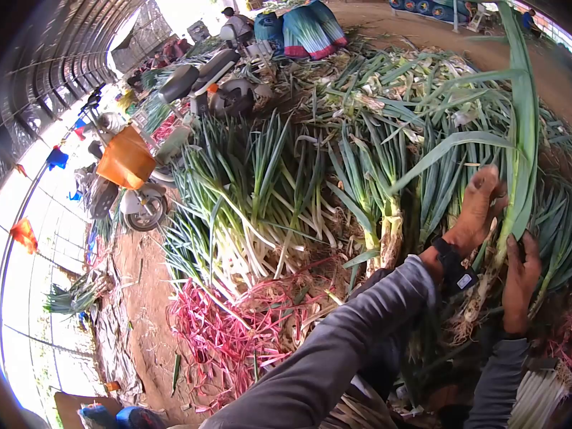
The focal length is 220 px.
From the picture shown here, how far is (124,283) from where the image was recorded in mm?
1367

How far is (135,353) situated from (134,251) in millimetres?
808

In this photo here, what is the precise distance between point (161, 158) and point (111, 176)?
1.357 ft

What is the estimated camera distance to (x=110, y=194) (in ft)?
3.17

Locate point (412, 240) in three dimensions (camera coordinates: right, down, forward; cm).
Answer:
(47.1, 9.7, 72.3)

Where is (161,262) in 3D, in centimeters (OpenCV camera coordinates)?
(-84.6, 31.5, 128.9)

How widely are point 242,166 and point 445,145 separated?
808mm

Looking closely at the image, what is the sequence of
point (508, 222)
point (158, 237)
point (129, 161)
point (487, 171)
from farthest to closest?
point (158, 237)
point (129, 161)
point (487, 171)
point (508, 222)

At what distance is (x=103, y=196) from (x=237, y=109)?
100.2cm

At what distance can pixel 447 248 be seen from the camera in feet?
0.90

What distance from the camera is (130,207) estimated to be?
1190mm

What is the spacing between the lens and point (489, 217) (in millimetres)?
258

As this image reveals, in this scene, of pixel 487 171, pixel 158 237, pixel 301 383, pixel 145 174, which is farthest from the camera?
pixel 158 237

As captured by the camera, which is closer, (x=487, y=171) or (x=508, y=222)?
(x=508, y=222)

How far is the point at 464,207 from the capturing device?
0.28m

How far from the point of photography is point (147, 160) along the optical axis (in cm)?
95.1

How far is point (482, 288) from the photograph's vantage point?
10.81 inches

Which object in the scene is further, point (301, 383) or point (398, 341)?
point (398, 341)

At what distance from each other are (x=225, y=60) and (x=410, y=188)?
1284mm

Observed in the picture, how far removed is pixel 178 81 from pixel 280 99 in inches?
31.88

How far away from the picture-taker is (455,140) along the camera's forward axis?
0.884 ft

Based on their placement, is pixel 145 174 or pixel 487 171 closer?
pixel 487 171

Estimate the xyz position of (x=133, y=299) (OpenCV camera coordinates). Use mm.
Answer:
(-1176, 628, 1278)
